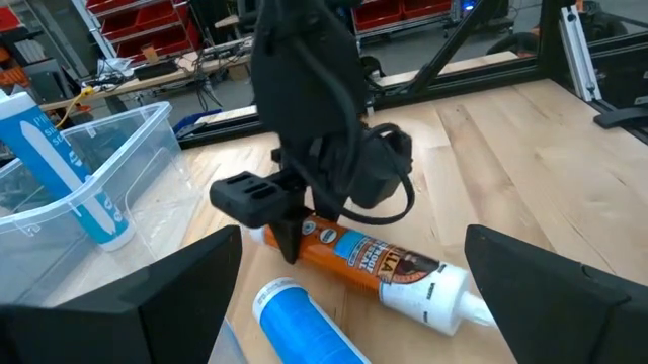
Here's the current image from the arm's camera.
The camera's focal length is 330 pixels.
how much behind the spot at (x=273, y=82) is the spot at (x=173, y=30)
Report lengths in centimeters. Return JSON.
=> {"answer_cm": 412.2}
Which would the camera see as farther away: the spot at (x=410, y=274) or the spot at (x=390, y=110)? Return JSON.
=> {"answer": "spot at (x=390, y=110)"}
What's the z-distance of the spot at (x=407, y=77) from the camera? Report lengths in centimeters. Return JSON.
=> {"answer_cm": 71.6}
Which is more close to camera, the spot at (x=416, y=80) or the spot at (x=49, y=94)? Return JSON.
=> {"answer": "spot at (x=416, y=80)"}
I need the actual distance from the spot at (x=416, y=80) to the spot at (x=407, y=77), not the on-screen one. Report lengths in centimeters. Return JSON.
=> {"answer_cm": 13.9}
